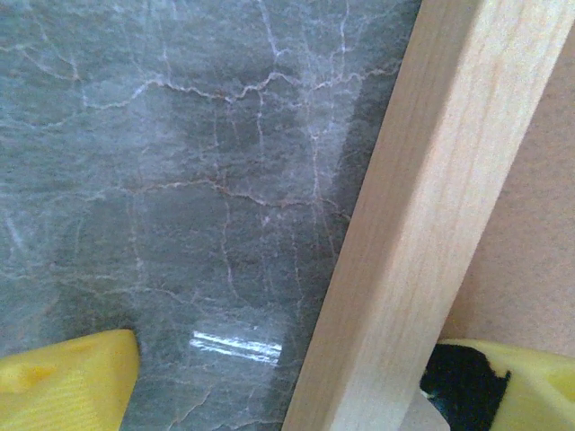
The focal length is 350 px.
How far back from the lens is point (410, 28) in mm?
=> around 82 mm
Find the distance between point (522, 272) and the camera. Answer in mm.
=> around 103 mm
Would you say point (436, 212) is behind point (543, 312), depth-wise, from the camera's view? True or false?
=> false
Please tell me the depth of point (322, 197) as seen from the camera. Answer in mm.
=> around 91 mm
